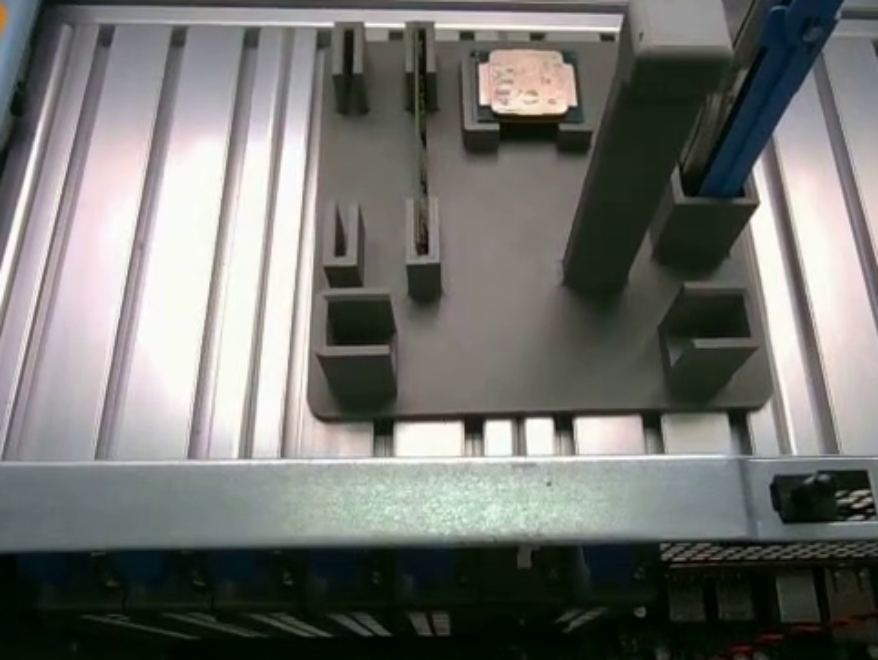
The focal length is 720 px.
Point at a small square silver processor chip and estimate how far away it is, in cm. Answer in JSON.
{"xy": [523, 82], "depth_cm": 36.7}
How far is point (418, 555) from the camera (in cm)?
15.7
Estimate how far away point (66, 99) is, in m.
0.379
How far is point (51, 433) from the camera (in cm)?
30.9
